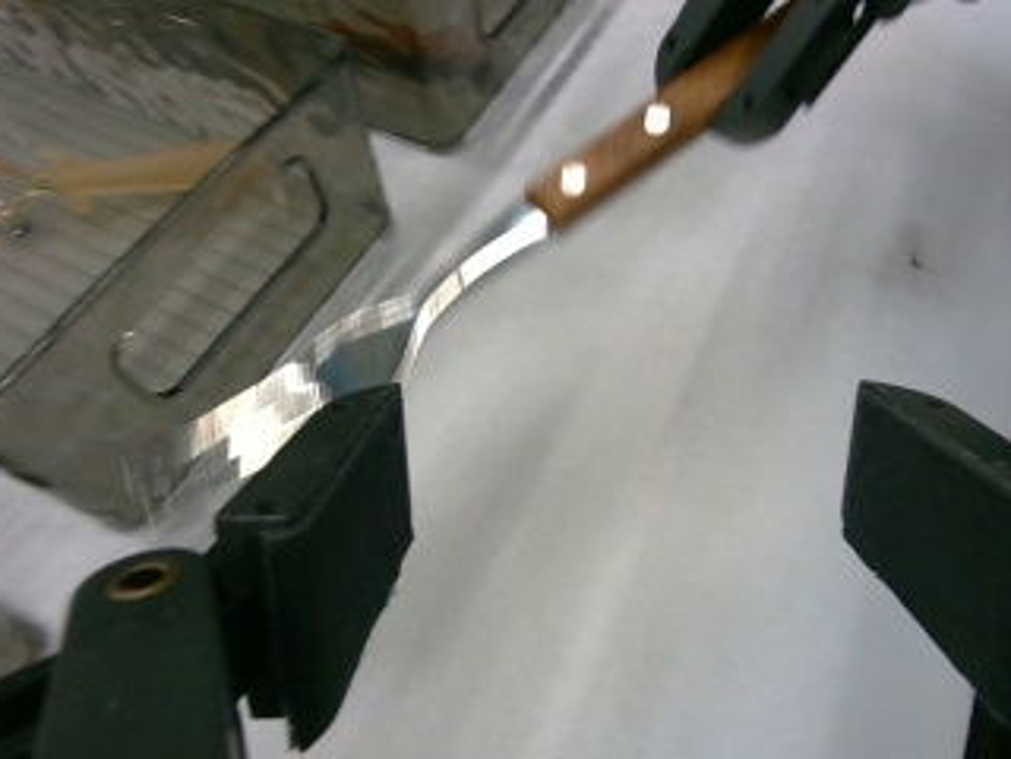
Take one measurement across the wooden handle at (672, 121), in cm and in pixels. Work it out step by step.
Actual span ≈ 1.4 cm
Endpoints: (654, 97), (688, 142)
Apparent span = √((688 − 654)² + (142 − 97)²) = 56 px
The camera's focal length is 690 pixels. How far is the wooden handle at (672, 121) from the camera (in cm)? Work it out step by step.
Distance = focal length × actual span / apparent span = 690 × 1.4 / 56 = 17.2 cm
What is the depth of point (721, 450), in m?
0.227
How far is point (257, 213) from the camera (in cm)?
20.2
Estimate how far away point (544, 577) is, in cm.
20.6
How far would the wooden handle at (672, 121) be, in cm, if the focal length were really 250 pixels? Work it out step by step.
Distance = focal length × actual span / apparent span = 250 × 1.4 / 56 = 6.2 cm
